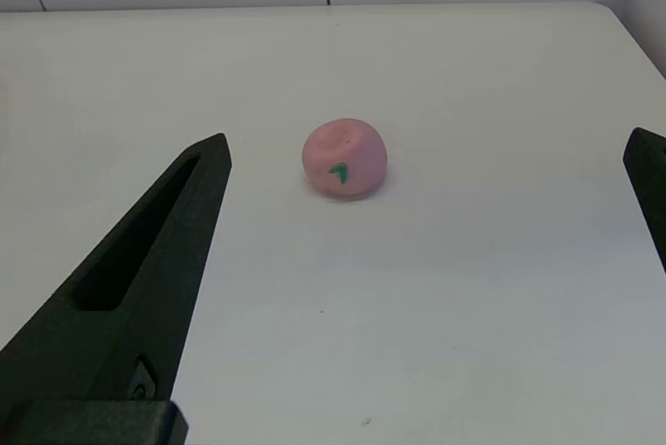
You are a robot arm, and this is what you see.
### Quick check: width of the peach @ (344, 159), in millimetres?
about 60 mm

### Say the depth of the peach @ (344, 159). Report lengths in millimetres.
about 350 mm

